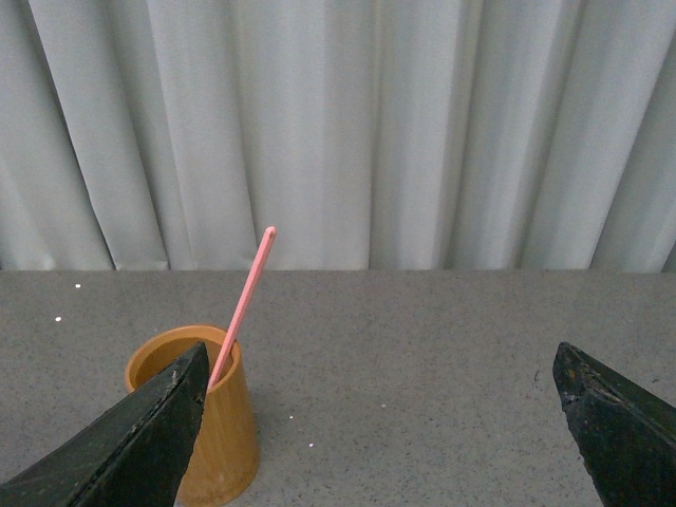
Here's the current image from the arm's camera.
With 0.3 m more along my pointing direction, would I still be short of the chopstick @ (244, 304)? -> No
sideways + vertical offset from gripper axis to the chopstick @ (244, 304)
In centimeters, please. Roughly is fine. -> Left by 8 cm / down by 11 cm
